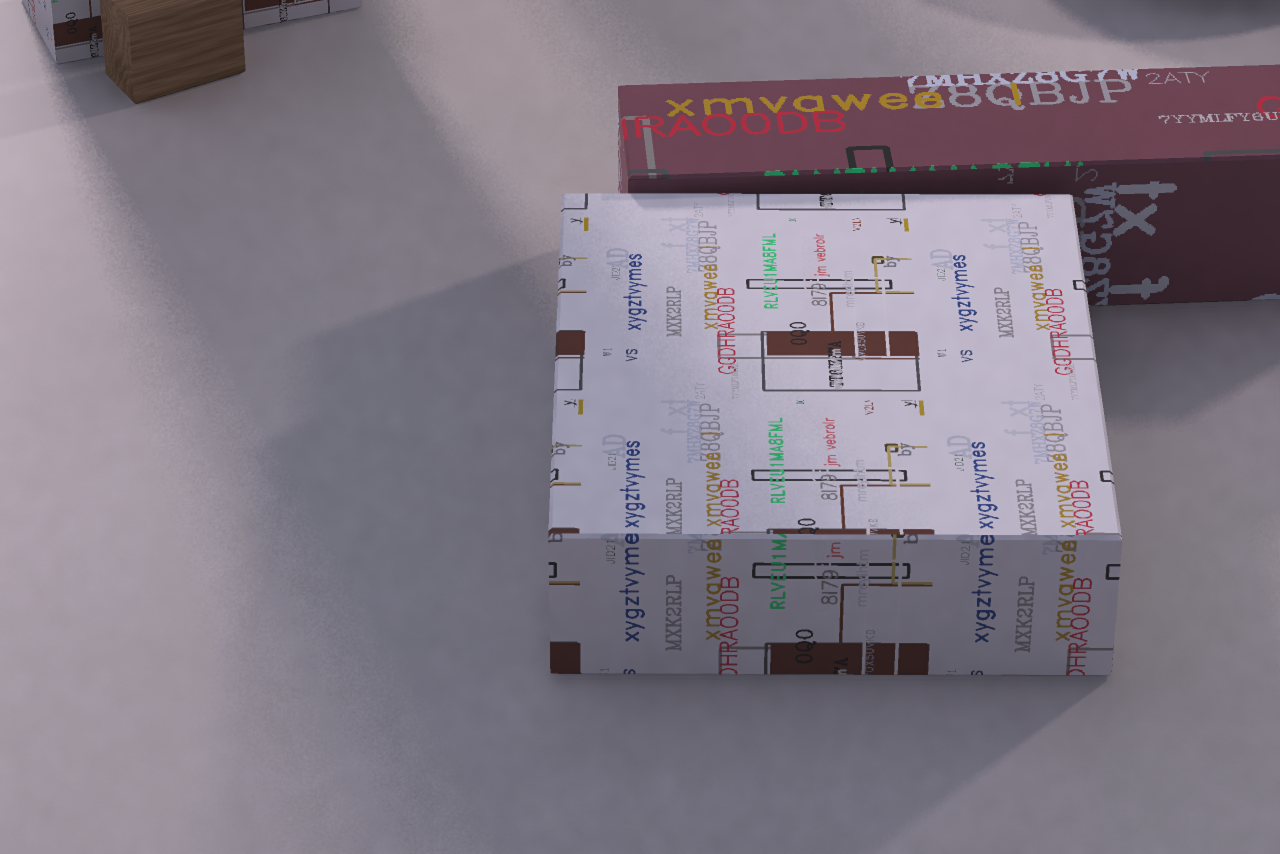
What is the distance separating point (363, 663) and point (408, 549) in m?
0.044

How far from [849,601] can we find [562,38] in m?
0.296

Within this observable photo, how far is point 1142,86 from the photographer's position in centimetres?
109.1

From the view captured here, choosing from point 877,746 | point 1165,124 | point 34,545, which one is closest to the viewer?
point 877,746

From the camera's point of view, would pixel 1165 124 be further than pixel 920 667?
Yes

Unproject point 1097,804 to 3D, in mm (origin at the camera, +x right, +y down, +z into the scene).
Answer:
(99, 82, 927)

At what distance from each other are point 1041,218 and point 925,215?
0.093ft

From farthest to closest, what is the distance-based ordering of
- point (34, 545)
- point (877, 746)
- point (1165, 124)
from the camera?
point (1165, 124) → point (34, 545) → point (877, 746)

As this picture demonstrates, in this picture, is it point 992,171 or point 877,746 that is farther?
point 992,171

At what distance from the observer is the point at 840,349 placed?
1.000 m

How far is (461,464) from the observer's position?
103.0cm

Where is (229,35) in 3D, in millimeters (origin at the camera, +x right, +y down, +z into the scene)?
(-112, -107, 1172)

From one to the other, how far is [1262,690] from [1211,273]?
6.19 inches

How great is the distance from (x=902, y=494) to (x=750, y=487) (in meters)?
0.034

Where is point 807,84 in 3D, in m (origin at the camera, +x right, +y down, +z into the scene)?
(0.043, -0.087, 1.092)

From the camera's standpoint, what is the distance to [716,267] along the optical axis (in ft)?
3.376

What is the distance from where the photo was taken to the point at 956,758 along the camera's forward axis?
3.082ft

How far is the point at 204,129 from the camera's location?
1.157m

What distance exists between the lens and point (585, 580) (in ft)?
3.109

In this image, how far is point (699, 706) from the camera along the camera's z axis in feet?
3.131

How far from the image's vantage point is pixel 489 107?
3.828ft

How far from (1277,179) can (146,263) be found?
289 mm
